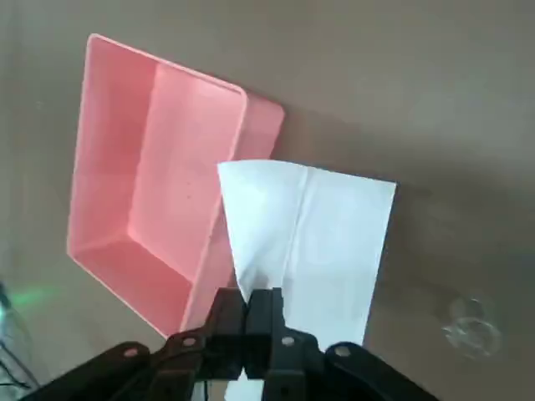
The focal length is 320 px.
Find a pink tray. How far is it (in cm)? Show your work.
Position in the image: (160, 121)
Opposite edges: (114, 292), (189, 69)
Apparent span = sqrt((189 - 114)^2 + (292 - 69)^2) = 235 px
Physical span ≈ 32.9 cm
Distance from the camera = focal length * physical span / apparent span = 320 * 32.9 / 235 = 44.8 cm
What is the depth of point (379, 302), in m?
0.374
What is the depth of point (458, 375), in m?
0.345
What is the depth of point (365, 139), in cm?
35.0
